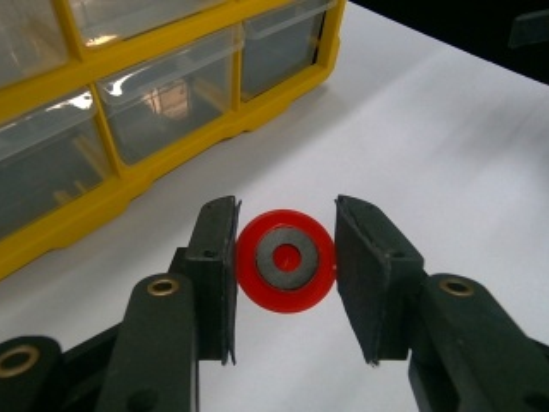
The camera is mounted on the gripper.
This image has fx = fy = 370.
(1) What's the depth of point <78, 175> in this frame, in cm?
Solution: It's roughly 24.6 cm from the lens.
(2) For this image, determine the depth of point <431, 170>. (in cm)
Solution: The camera is 34.7 cm from point <431, 170>.
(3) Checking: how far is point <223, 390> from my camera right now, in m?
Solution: Around 0.213 m.
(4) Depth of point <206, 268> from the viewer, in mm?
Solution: That's 73 mm.
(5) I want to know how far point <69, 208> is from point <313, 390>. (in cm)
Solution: It's about 19.9 cm.
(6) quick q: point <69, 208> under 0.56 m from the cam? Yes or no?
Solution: Yes.
